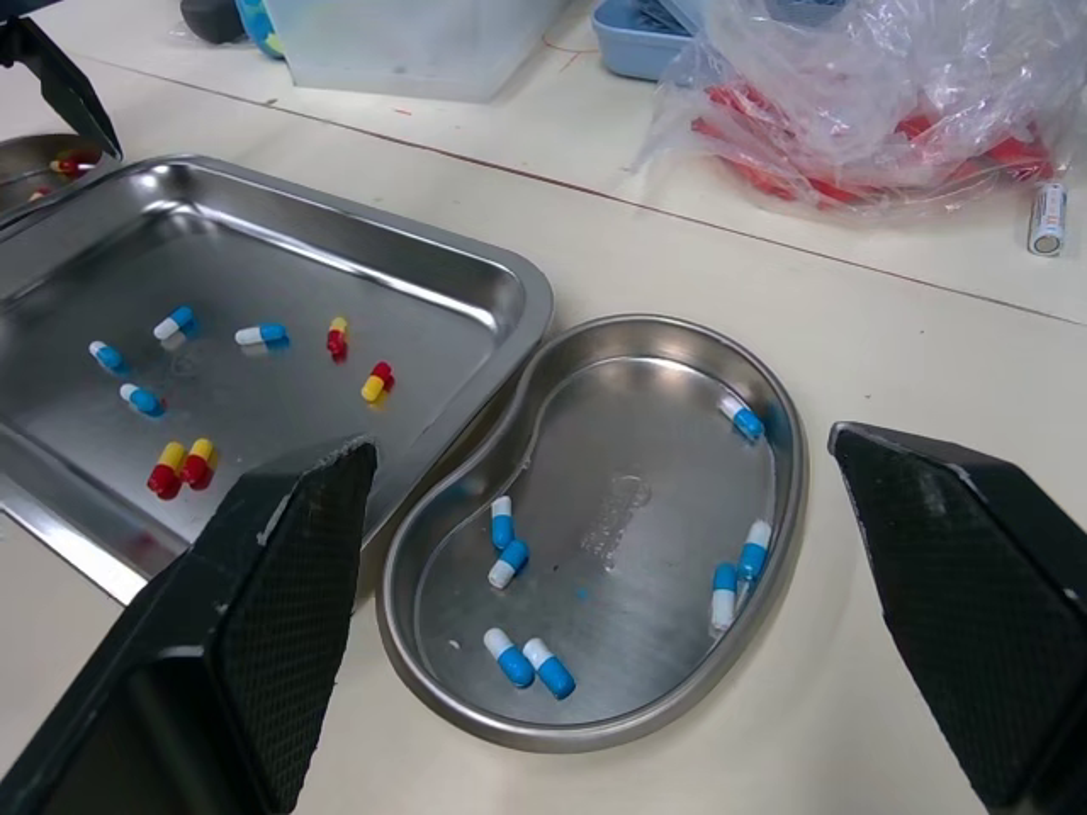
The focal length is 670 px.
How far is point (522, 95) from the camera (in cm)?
47.5
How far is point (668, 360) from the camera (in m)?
0.281
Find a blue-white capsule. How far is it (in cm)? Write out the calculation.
Location: (515, 556)
Opposite edges: (491, 584), (524, 545)
Apparent span = sqrt((524 - 491)**2 + (584 - 545)**2) = 51 px
Actual span ~ 1.7 cm
Distance from the camera = focal length * actual span / apparent span = 670 * 1.7 / 51 = 22.3 cm
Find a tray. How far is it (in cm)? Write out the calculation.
Location: (636, 488)
Opposite edges: (484, 445), (741, 651)
Apparent span = sqrt((741 - 484)**2 + (651 - 445)**2) = 329 px
Actual span ~ 11.0 cm
Distance from the camera = focal length * actual span / apparent span = 670 * 11.0 / 329 = 22.4 cm
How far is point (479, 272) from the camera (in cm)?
31.7
